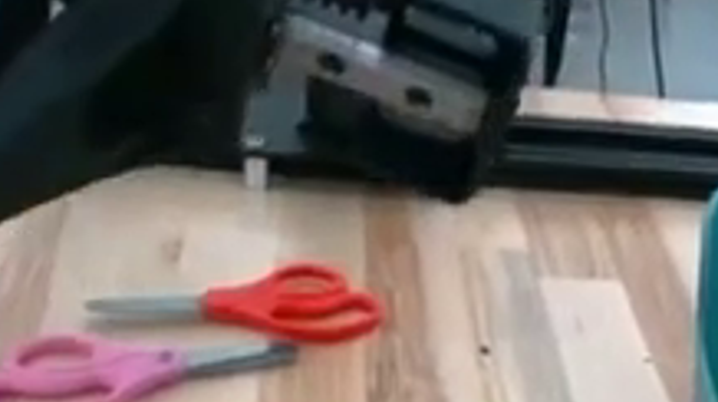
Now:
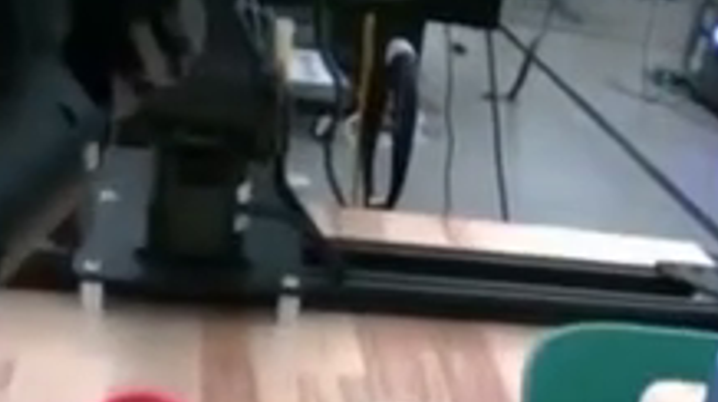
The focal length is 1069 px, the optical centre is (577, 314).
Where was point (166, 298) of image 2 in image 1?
[327, 174]
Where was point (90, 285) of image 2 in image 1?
[254, 161]
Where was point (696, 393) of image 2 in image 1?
out of view
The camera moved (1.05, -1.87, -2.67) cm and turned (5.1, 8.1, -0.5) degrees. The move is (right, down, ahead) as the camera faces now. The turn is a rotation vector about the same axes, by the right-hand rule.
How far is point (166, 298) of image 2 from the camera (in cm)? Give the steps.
Match in image 1: (327, 174)
Lens distortion: small
Without the rotation = (327, 174) rotated by (-5.1, -8.1, 0.5) degrees = (165, 263)
Shift in y = 263 - 298 = -35 px
Pixels from centre = 263 - 314 = -51 px
Depth = (focal length * move down - pixels from centre * move ahead) / shift = (1069 * (-1.87) - (-51) * (-2.67)) / (-35) = (-1999.03 - 136.17) / (-35) = -2135.2 / (-35) = 61.0 cm
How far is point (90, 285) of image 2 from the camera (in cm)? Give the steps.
Match in image 1: (254, 161)
Lens distortion: small
Without the rotation = (254, 161) rotated by (-5.1, -8.1, 0.5) degrees = (85, 248)
Shift in y = 248 - 285 = -37 px
Pixels from centre = 248 - 314 = -66 px
Depth = (focal length * move down - pixels from centre * move ahead) / shift = (1069 * (-1.87) - (-66) * (-2.67)) / (-37) = (-1999.03 - 176.22) / (-37) = -2175.25 / (-37) = 58.8 cm
